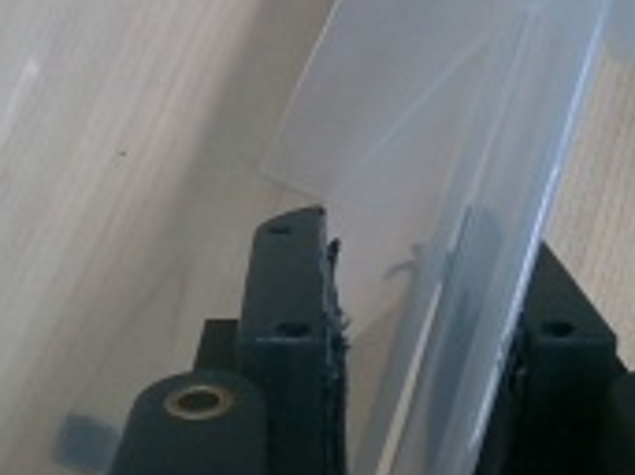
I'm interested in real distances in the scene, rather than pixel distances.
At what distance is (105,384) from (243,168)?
0.173 ft

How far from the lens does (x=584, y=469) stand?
0.248ft

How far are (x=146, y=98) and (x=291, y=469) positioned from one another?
0.115m

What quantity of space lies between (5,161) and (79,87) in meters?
0.022

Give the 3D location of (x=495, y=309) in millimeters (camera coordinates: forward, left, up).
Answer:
(76, -17, -7)

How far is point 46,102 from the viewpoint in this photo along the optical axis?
168 mm

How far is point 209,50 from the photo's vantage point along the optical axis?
0.579 ft

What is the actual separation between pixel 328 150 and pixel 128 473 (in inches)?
4.35

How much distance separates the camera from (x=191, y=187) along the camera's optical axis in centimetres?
17.0

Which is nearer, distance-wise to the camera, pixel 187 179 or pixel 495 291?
pixel 495 291

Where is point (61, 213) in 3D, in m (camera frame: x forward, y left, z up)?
(0.164, 0.052, 0.005)

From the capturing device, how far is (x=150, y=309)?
0.536 feet

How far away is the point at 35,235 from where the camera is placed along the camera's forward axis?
6.38 inches

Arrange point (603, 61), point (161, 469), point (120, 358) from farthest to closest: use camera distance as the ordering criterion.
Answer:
point (603, 61) > point (120, 358) > point (161, 469)

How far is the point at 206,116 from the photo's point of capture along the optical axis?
0.173 metres

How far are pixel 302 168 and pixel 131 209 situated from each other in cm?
3.6

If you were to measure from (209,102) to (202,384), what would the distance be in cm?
11.2

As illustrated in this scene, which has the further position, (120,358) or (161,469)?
(120,358)

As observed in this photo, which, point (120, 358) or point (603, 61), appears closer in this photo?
point (120, 358)

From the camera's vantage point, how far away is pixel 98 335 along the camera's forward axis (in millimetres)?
160

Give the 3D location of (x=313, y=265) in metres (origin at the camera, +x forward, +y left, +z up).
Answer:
(0.084, 0.000, -0.003)

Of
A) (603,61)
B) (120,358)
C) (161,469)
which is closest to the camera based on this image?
(161,469)

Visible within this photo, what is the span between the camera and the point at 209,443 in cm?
6.3
